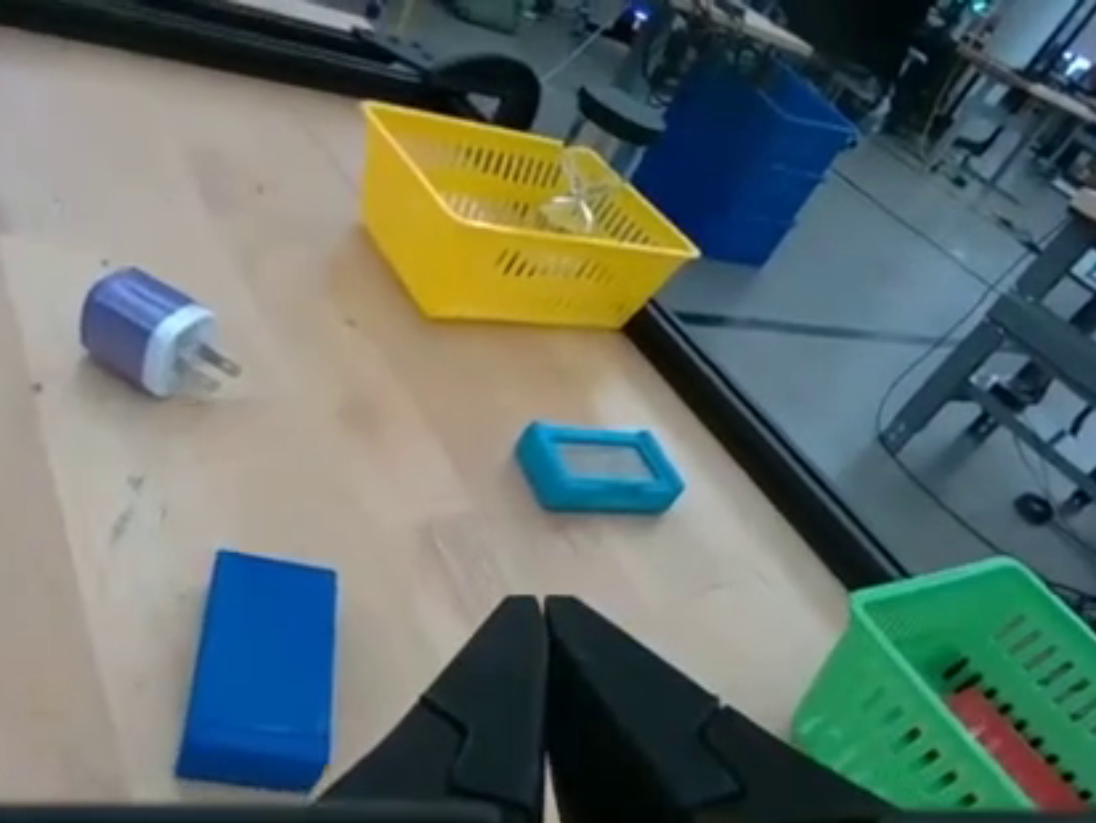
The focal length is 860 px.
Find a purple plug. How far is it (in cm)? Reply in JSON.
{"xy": [147, 333], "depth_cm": 27.9}
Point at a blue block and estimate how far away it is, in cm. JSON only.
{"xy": [261, 670], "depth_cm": 21.6}
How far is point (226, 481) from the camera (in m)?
0.280
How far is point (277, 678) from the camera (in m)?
0.215
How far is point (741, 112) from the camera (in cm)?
276.2
